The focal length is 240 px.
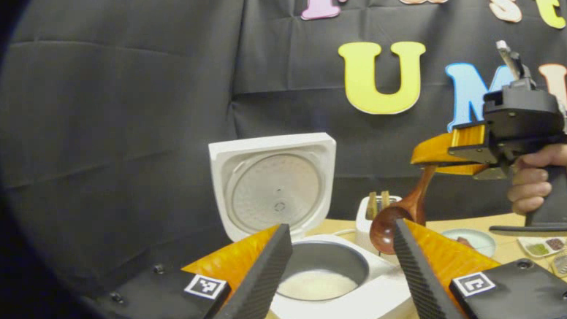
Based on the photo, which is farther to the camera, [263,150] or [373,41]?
[373,41]

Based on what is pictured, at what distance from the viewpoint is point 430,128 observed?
0.759m

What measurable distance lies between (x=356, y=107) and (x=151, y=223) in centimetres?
95.3

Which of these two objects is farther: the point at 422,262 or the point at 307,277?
the point at 307,277

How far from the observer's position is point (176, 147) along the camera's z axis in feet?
2.757

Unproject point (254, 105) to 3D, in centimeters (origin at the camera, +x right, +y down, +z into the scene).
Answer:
(-13.9, -27.4, 103.7)

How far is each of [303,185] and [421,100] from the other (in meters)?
0.636

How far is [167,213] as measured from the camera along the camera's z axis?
2.637 ft

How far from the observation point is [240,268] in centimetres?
10.3

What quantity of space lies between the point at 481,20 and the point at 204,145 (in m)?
1.365

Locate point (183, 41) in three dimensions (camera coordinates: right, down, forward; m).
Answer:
(-0.447, -0.516, 0.785)

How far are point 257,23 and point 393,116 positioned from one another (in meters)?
0.843

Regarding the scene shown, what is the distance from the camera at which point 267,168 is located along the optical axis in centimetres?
42.4

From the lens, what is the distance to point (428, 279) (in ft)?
0.242

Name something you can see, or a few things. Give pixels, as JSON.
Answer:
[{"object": "spoon", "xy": [394, 213]}, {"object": "cooker", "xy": [338, 304]}]

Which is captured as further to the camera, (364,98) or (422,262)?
(364,98)

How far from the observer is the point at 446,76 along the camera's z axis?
68.7 centimetres

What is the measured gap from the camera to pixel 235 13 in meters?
0.965
